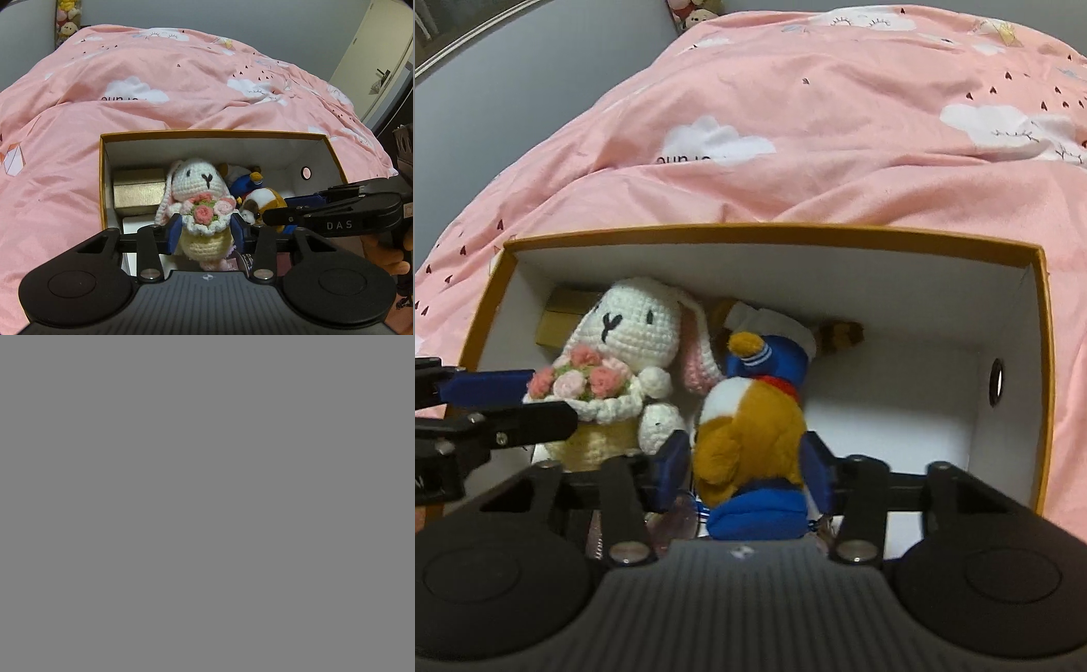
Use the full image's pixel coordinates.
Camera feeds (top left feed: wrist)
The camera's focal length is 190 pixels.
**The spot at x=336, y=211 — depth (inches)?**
4.9in

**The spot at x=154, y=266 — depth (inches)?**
2.6in

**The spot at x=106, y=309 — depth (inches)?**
1.6in

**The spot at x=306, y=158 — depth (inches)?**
11.5in

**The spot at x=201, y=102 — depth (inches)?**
15.3in

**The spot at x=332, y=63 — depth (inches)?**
72.9in

